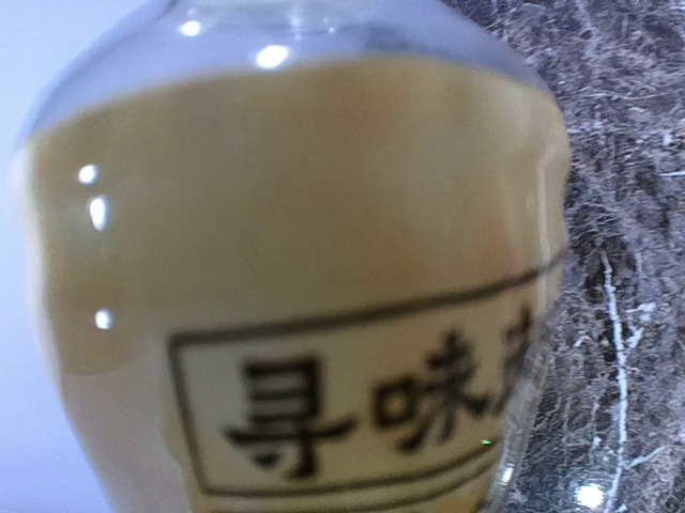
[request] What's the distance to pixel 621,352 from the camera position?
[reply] It's roughly 24.5 cm from the lens.
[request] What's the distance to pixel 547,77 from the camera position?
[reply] It's roughly 35.8 cm from the lens.
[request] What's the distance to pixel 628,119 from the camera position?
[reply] It's roughly 27.0 cm from the lens.
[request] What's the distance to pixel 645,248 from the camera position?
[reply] It's roughly 24.5 cm from the lens.
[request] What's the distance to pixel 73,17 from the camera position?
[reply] It's roughly 40.0 cm from the lens.
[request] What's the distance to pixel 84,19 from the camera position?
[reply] It's roughly 41.2 cm from the lens.
